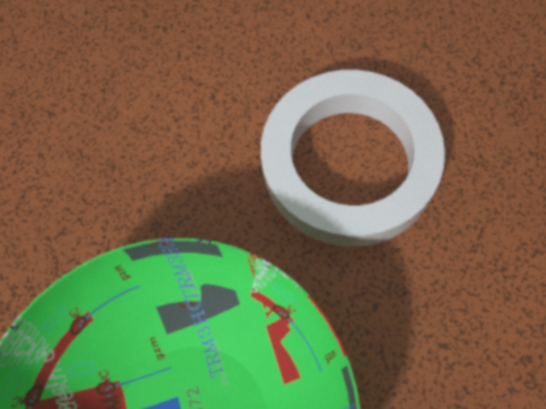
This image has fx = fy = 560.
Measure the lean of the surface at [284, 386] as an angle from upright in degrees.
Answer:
51°.
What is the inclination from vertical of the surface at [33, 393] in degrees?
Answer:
34°.
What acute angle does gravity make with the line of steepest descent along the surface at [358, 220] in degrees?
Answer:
90°.
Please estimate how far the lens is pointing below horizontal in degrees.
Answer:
69°.
